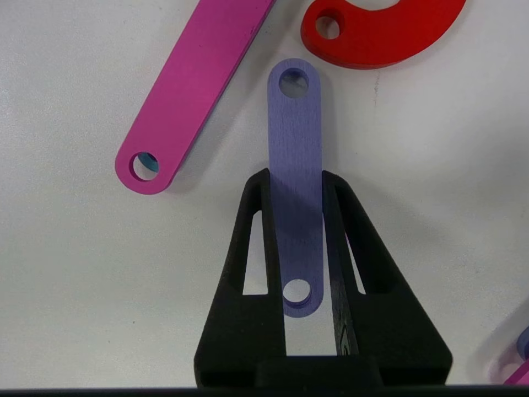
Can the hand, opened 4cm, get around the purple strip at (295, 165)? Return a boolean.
true
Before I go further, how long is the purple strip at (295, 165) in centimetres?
8.7cm
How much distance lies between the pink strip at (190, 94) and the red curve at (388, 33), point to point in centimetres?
7.0cm
